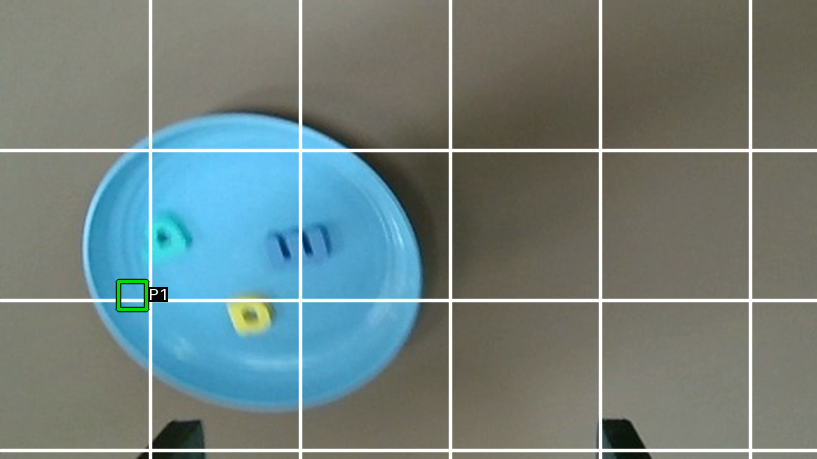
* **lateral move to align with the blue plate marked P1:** Left: 7.2 in.
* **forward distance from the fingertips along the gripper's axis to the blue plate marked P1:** 9.5 in.
